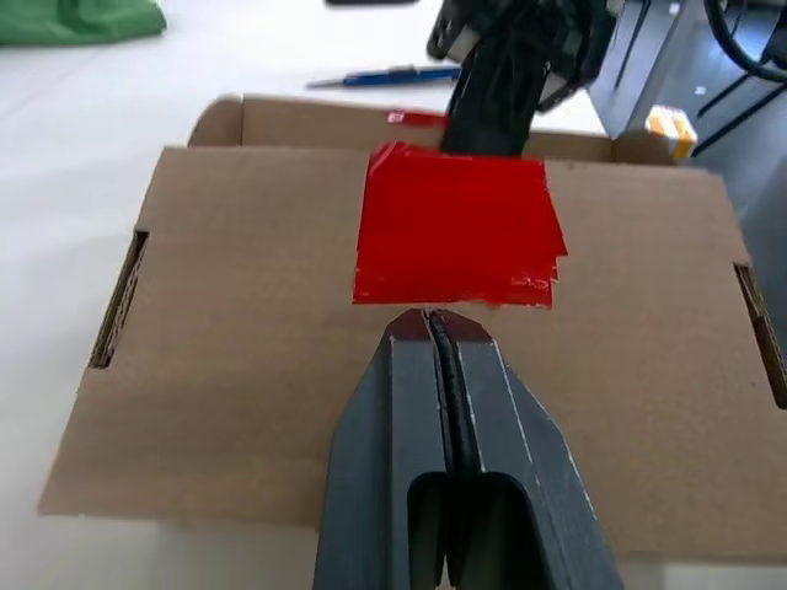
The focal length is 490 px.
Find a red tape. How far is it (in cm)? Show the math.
Pixel: (459, 229)
Endpoints: (360, 222), (559, 225)
Apparent size = sqrt((559 - 360)^2 + (225 - 222)^2) = 199 px
Physical size: about 5.2 cm
Depth = focal length * physical size / apparent size = 490 * 5.2 / 199 = 12.8 cm
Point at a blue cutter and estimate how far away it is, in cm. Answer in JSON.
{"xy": [383, 76], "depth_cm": 36.9}
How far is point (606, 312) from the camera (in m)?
0.116
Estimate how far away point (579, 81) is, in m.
0.187
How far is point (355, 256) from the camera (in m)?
0.120
